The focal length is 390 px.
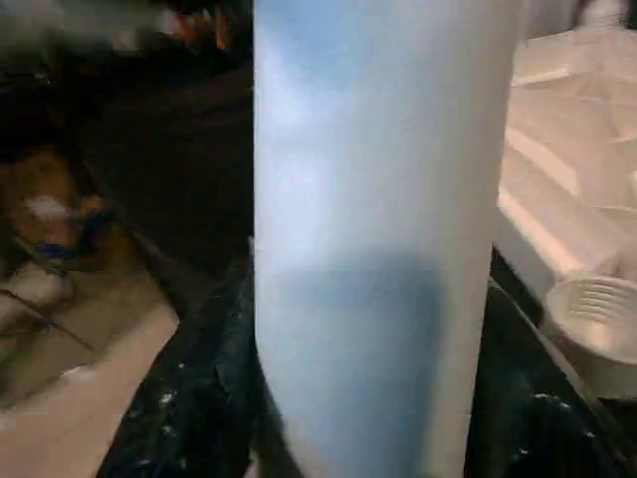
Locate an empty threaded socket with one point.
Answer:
[597, 324]

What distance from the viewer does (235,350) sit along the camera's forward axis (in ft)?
0.218

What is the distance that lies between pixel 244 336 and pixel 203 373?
0.012 meters

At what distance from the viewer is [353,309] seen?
62 millimetres

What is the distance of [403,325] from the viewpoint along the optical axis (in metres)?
0.062

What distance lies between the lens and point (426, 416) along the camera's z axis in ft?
0.225

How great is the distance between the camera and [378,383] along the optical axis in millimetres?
65

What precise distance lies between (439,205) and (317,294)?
0.077 ft

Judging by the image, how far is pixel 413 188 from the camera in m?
0.058

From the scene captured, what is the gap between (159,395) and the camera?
5.9 cm

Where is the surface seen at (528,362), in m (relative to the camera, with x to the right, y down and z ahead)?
(0.034, 0.020, 0.063)

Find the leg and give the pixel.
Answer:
(377, 239)

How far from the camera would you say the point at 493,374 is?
68 millimetres

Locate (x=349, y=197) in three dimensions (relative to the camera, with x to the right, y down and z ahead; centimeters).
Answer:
(0.5, -0.7, 5.8)
